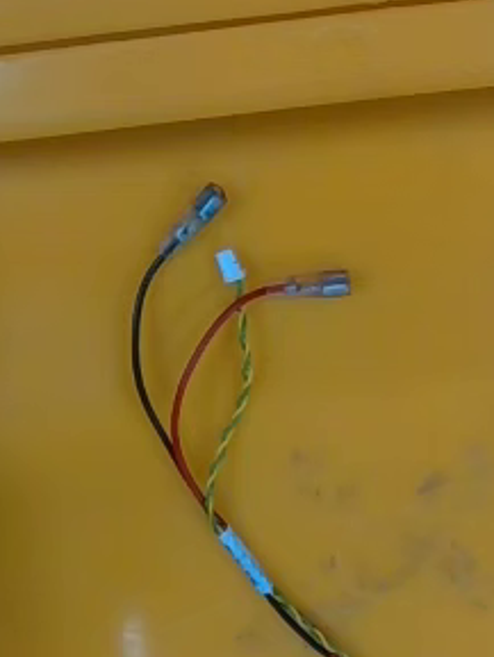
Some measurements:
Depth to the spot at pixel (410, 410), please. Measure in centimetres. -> 24.3
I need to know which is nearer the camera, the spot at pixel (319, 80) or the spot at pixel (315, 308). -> spot at pixel (319, 80)
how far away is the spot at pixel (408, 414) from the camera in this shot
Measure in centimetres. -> 24.4
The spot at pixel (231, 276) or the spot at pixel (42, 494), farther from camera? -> spot at pixel (42, 494)
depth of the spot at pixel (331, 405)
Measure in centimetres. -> 24.5
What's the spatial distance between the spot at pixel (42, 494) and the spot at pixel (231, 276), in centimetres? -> 8.9
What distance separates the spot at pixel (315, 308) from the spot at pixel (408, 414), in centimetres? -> 4.0
